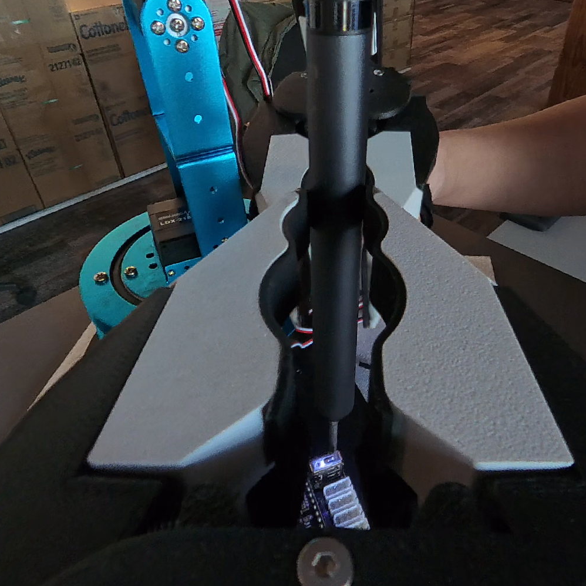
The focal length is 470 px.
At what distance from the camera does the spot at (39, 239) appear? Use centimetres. I'd estimate 230.6 cm.
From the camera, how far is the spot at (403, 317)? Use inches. 3.4 in.
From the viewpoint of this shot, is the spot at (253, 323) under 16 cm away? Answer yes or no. Yes
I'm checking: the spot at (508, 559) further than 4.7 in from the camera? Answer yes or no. No
